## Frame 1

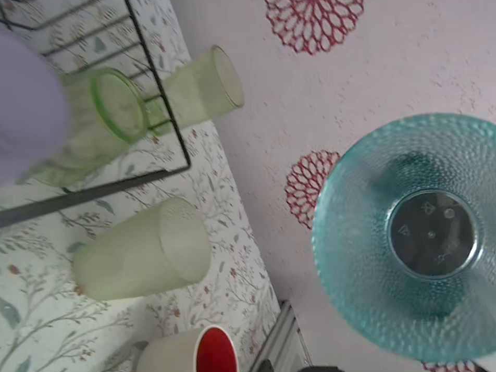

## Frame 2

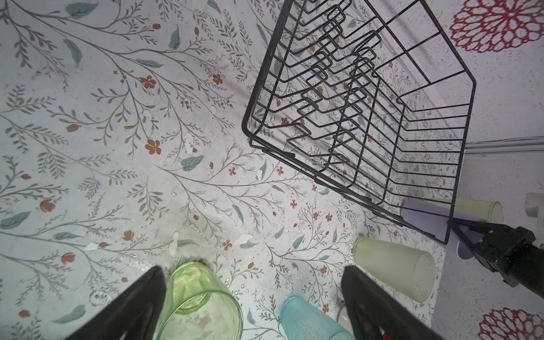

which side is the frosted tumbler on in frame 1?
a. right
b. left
b
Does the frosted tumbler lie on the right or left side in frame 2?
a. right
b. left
a
